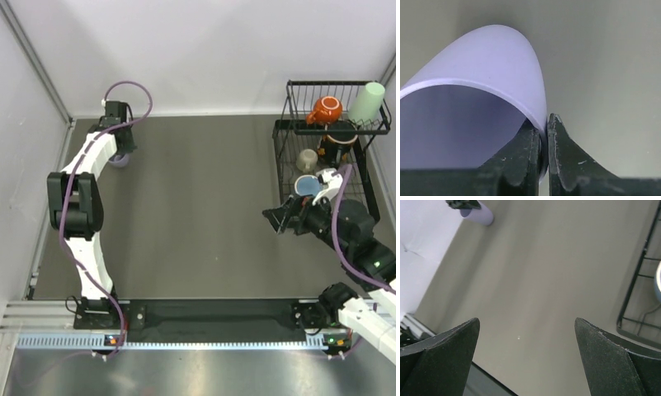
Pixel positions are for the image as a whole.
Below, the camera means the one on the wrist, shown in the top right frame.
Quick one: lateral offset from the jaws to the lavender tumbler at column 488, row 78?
24 millimeters to the left
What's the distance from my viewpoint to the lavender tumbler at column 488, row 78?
119 millimeters
